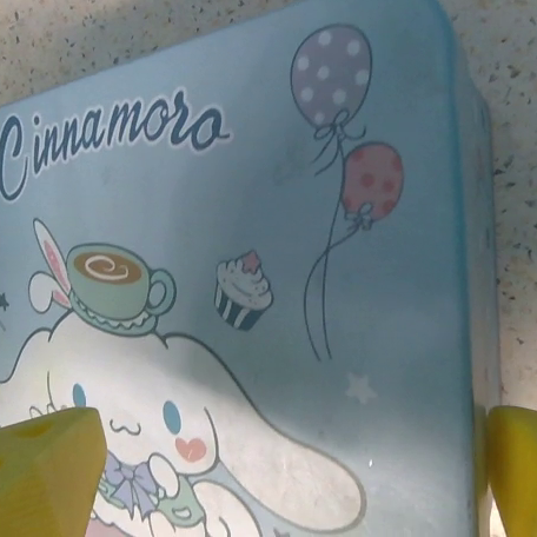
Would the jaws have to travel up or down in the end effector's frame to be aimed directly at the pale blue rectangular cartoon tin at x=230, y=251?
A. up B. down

A

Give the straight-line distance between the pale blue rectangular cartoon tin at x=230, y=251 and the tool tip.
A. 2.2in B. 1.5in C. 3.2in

B

